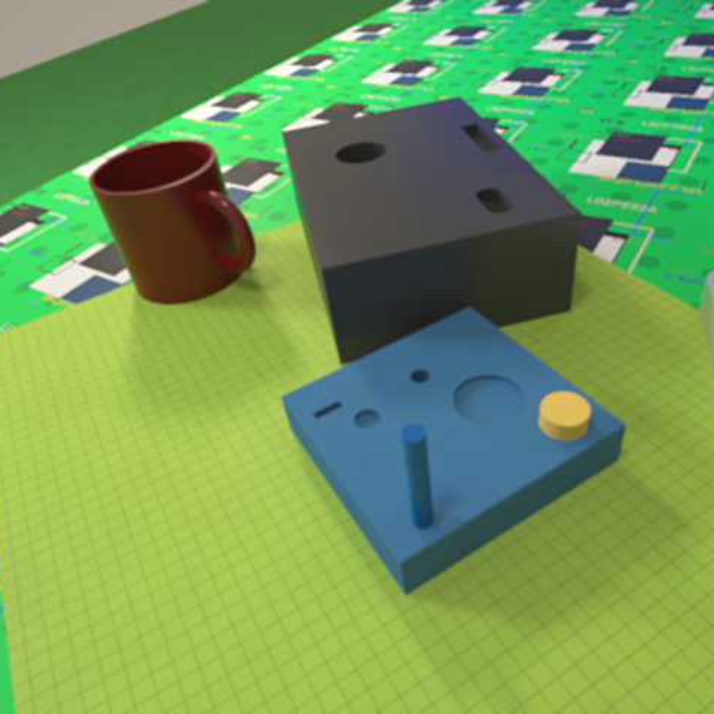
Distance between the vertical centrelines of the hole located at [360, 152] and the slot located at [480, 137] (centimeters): 8.2
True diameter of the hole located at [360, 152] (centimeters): 3.5
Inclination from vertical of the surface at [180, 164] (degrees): 0
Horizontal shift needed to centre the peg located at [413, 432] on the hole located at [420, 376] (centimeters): 8.4
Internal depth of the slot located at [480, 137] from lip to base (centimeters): 0.8
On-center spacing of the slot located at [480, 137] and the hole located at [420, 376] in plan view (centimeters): 19.4
